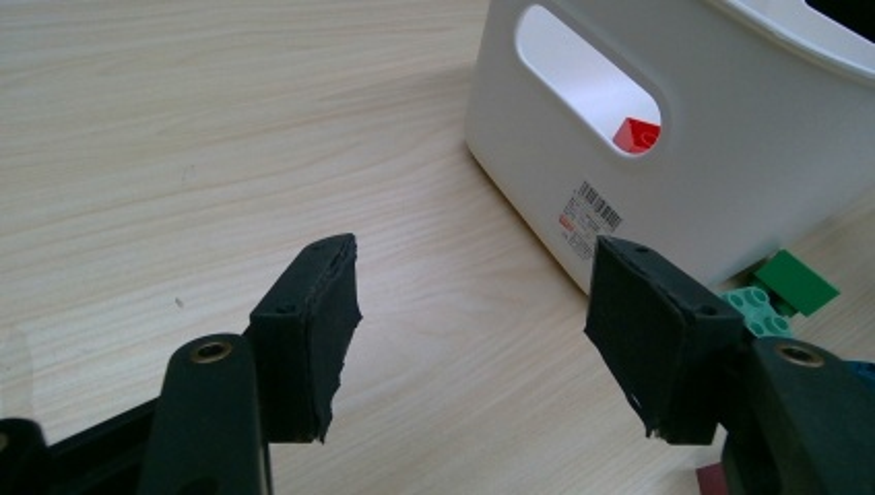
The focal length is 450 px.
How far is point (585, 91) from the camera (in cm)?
33.5
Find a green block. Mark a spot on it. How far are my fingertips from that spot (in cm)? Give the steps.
Where the fingertips would meet: pixel (475, 277), depth ≈ 11.4 cm
Green block: pixel (785, 277), depth ≈ 23.4 cm
Forward = object depth − fingertip depth = 23.4 − 11.4 = 12.0 cm
Right of the fingertips ≈ 17.4 cm
Down from the fingertips ≈ 0.8 cm
Distance = √(forward² + right² + down²) = √(12.0² + 17.4² + 0.8²) = 21.2 cm
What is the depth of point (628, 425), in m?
0.20
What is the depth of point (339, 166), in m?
0.27
